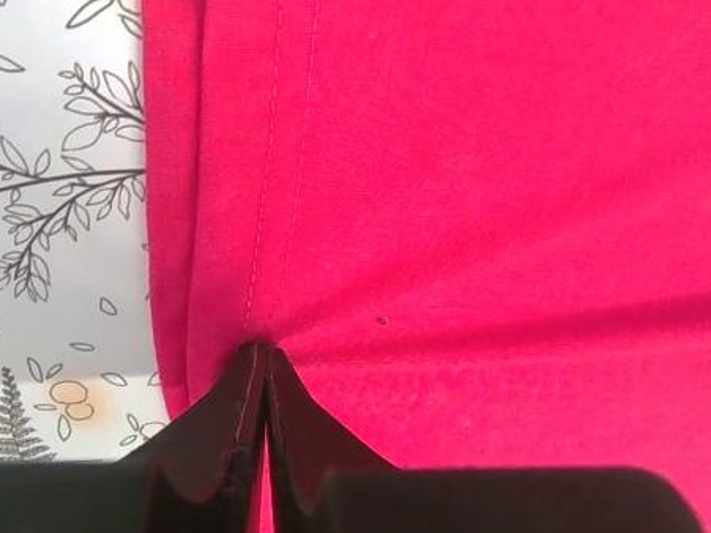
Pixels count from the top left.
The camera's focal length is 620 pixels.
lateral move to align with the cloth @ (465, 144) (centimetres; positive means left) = -4.3
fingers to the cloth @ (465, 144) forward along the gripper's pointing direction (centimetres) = 2.4
